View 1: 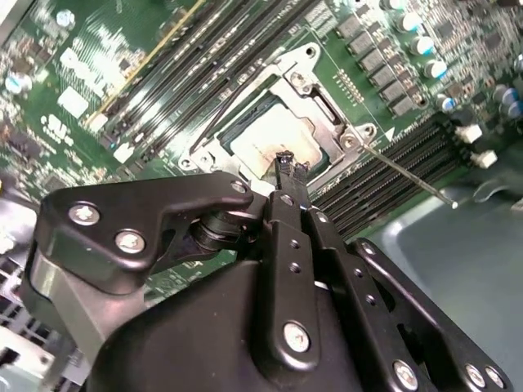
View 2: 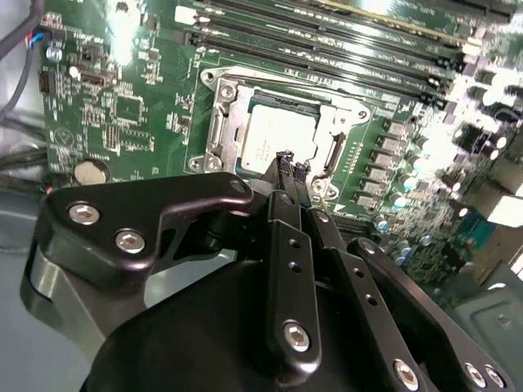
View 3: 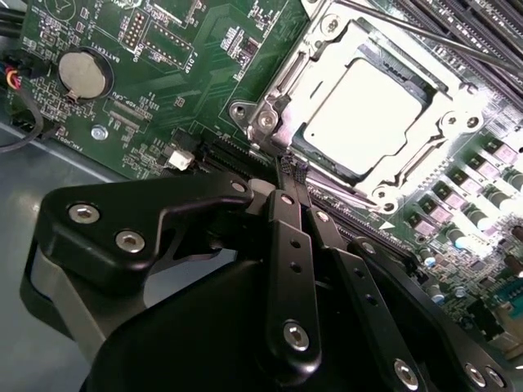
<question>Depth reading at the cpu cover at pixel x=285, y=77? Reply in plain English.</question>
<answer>I'd say 0.138 m.</answer>
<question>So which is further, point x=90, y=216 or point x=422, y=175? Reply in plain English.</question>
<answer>Point x=422, y=175 sits farther back.</answer>
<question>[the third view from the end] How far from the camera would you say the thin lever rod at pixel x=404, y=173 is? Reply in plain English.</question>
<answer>Looks like 0.149 m.</answer>
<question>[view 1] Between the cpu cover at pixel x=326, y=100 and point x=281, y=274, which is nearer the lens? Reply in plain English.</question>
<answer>Going with point x=281, y=274.</answer>
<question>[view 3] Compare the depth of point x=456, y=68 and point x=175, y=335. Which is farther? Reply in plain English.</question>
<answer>The farther one is point x=456, y=68.</answer>
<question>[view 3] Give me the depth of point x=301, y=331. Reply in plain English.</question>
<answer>0.066 m or so.</answer>
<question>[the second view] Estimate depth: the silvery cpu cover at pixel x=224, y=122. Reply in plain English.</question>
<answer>0.193 m, roughly.</answer>
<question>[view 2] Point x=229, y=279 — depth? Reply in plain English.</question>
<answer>0.082 m or so.</answer>
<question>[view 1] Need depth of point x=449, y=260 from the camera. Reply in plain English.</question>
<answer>I'd estimate 0.174 m.</answer>
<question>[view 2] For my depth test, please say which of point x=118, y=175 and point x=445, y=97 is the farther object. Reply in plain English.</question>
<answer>Point x=118, y=175 is deeper.</answer>
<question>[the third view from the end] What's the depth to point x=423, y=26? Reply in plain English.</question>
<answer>About 0.162 m from the camera.</answer>
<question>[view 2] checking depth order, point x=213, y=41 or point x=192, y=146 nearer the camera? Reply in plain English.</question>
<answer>Point x=213, y=41, by the look of it.</answer>
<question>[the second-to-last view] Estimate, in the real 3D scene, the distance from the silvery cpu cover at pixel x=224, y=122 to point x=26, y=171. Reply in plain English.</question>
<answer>Approximately 0.157 m.</answer>
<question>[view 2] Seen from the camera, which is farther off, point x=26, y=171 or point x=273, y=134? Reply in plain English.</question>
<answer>Point x=26, y=171 is the more distant one.</answer>
